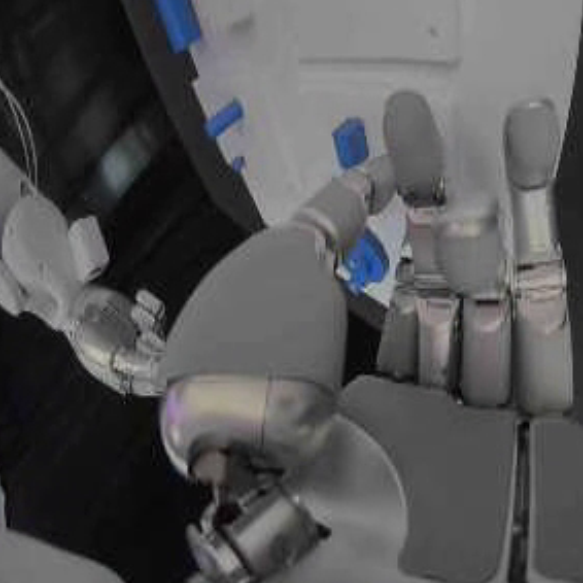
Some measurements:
Q: please estimate depth for point (408, 46)
A) 9.0 centimeters
B) 14.3 centimeters
A: A
Q: How big is the depth gap between point (153, 58) and point (553, 3)?
A) 40.3 centimeters
B) 65.0 centimeters
A: A
Q: distance from camera to point (264, 202)?
A) 20.1 centimeters
B) 37.4 centimeters
C) 129.5 centimeters
D) 69.6 centimeters
A: B
Q: Give an estimate of the distance between point (408, 46) and point (165, 79).
A) 52.4 centimeters
B) 24.9 centimeters
C) 232.6 centimeters
D) 110.4 centimeters
A: A
Q: Range to point (511, 15)?
A) 7.6 centimeters
B) 5.4 centimeters
A: B
